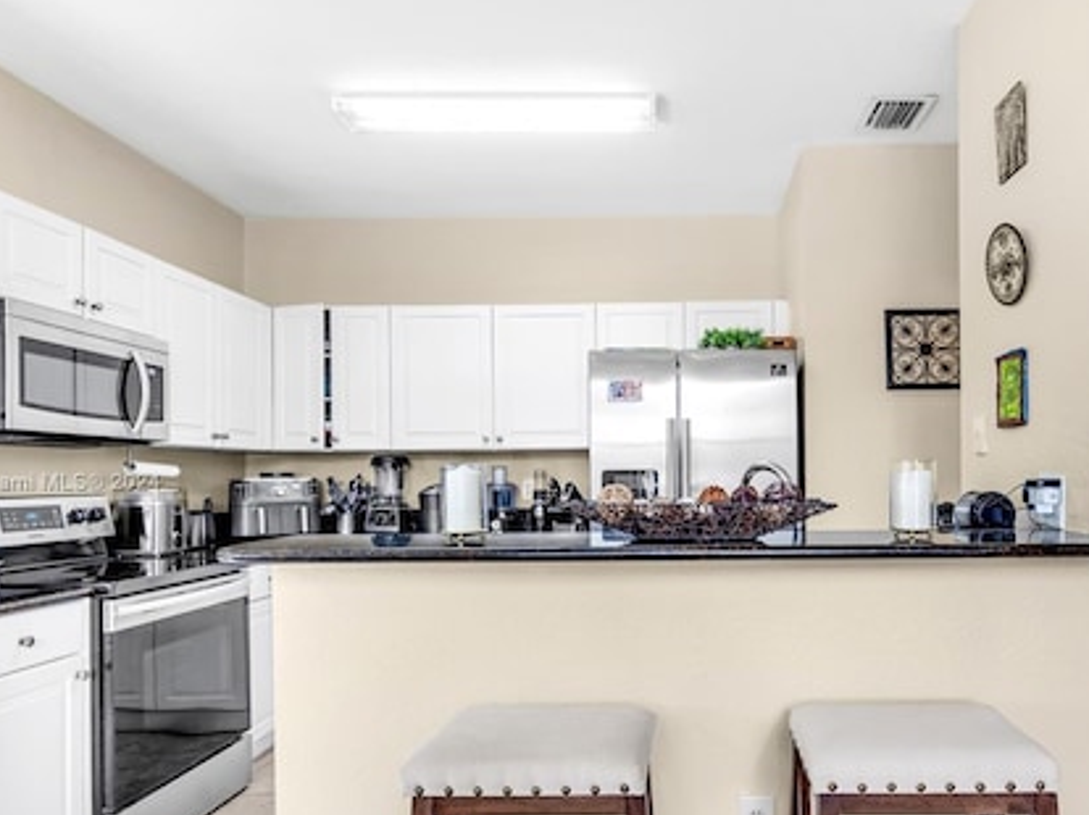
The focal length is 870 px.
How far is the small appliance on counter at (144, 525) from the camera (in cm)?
351.0
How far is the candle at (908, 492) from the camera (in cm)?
193.2
